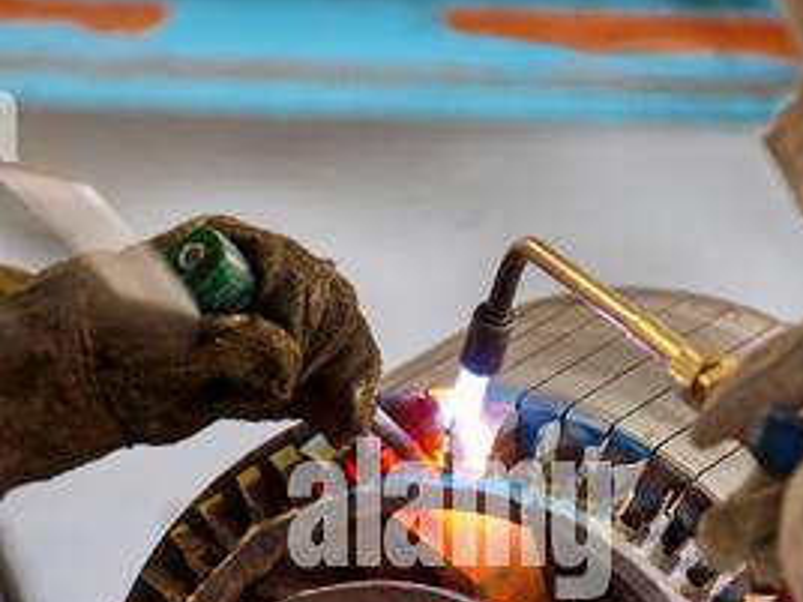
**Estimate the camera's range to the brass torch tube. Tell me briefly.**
That's 7.5 ft.

